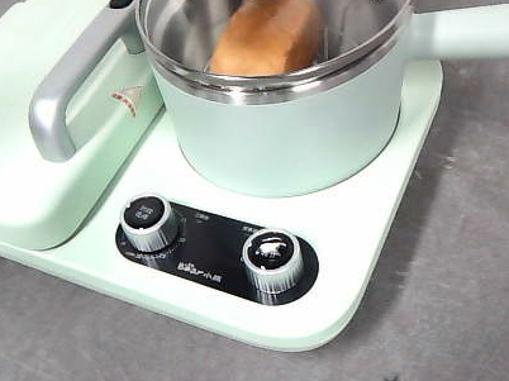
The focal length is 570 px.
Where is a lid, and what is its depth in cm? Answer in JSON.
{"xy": [189, 1], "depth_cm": 34.6}
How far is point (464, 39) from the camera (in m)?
0.327
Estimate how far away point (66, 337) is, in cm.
40.6
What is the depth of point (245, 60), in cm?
31.8
